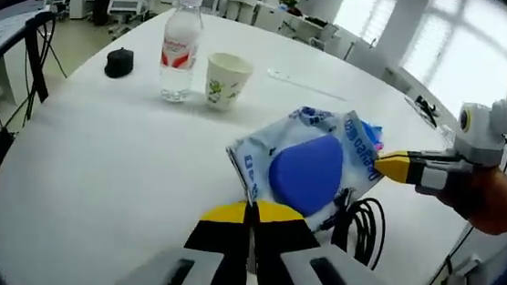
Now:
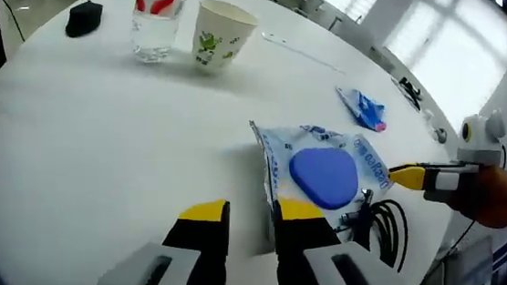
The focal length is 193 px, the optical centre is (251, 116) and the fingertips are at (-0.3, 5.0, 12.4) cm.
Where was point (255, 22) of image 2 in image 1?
[251, 70]
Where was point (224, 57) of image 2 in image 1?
[229, 97]
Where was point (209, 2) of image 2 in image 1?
[215, 56]
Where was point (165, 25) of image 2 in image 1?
[183, 75]
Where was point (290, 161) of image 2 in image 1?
[271, 165]
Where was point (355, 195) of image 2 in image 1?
[336, 191]
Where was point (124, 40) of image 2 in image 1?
[152, 82]
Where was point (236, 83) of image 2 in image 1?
[243, 116]
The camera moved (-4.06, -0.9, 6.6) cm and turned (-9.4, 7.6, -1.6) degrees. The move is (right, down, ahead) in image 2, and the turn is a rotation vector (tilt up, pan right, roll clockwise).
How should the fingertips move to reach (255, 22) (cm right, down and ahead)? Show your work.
In image 1: (251, 70)
Lens distortion: small
Corrected for the turn = (251, 70) rotated by (9.4, -7.6, 1.6) degrees = (226, 34)
Disparity in x = 226 - 255 = -29 px
Pixels from centre = 226 - 251 = -25 px
Depth = (focal length × move right - pixels from centre × move ahead) / disparity = (193 × (-4.06) - (-25) × 6.6) / (-29) = (-783.58 - (-165)) / (-29) = -618.58 / (-29) = 21.3 cm
Right of the camera ≈ 0.5 cm
Down from the camera ≈ -11.3 cm
Offset = (right, down, depth) - fingertips = (0.5, -11.3, 21.3) - (-0.3, 5.0, 12.4) = (0.8, -16.3, 8.9) cm
If I closed now, would that point be between the fingertips? no
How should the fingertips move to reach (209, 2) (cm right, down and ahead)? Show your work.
In image 1: (215, 56)
Lens distortion: too large to triangulate
Estimated depth ≈ 20.2 cm
Right of the camera ≈ -5.2 cm
Down from the camera ≈ -13.9 cm
Offset = (right, down, depth) - fingertips = (-5.2, -13.9, 20.2) - (-0.3, 5.0, 12.4) = (-4.9, -18.9, 7.8) cm
If I closed now, would that point be between the fingertips? no
